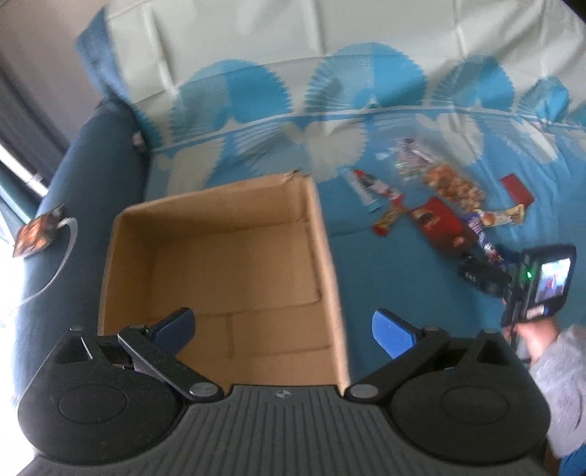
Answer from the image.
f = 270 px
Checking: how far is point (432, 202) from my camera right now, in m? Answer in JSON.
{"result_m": 0.420}
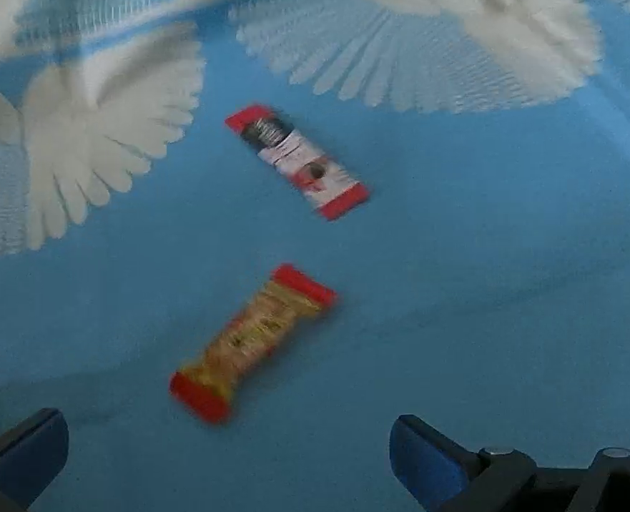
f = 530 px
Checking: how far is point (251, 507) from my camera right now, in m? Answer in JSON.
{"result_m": 0.161}
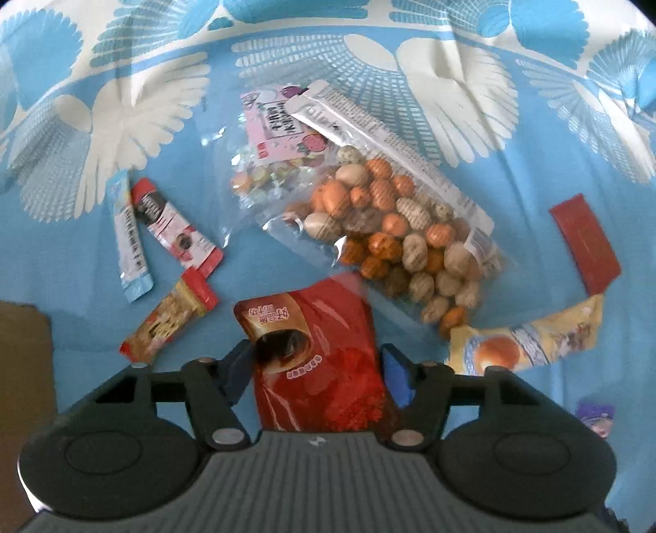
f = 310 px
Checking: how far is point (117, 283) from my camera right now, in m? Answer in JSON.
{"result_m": 0.176}
